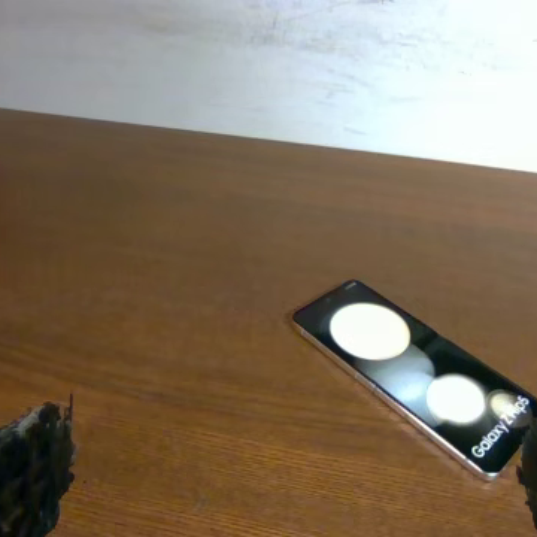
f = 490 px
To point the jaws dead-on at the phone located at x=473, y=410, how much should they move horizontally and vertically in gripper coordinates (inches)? 4.1 in right, 5.3 in down
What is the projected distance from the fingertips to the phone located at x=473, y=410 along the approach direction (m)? about 0.157 m
